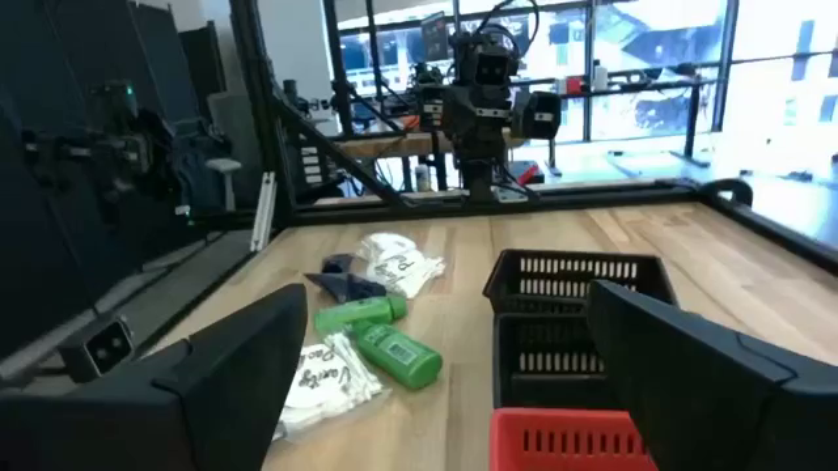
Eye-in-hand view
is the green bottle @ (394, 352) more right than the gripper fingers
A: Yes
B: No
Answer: B
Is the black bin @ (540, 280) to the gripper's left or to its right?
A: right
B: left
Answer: A
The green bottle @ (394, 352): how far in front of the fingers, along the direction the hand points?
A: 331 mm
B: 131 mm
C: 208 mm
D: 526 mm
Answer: C
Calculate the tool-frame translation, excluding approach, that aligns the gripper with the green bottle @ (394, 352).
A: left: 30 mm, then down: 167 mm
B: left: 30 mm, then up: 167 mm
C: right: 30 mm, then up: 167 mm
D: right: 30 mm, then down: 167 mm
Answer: A
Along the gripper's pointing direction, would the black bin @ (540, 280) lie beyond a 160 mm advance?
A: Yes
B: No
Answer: A
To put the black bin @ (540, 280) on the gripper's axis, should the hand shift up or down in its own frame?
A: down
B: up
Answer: A
